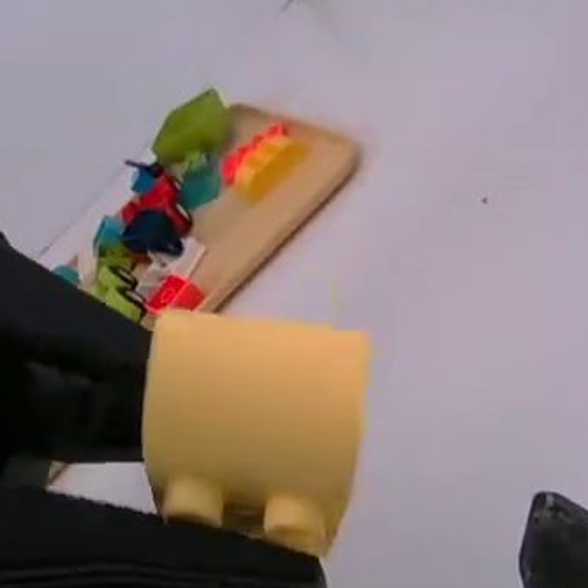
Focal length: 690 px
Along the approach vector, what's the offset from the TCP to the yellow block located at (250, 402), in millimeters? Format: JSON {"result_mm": 13}
